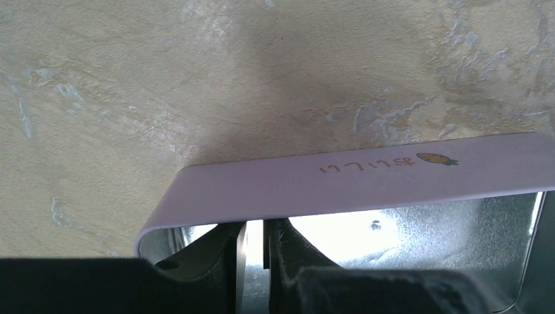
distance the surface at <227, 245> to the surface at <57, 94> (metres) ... 0.11
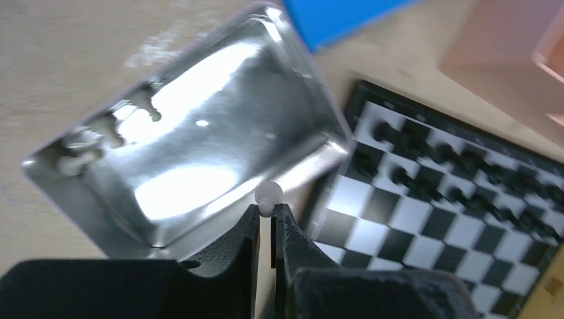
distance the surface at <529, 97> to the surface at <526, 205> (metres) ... 0.12
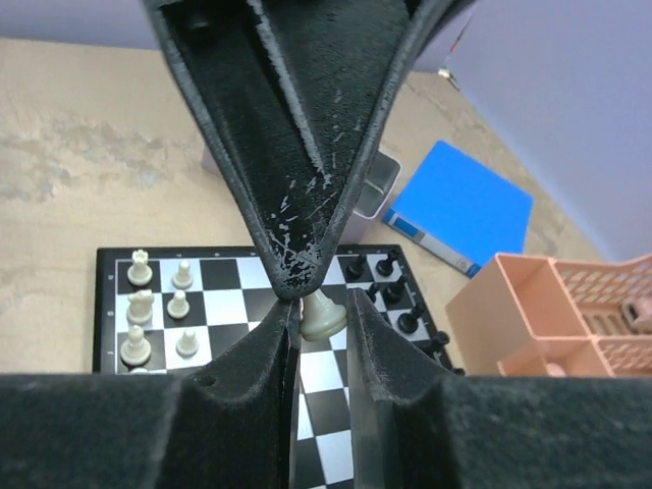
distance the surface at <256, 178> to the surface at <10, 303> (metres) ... 0.30
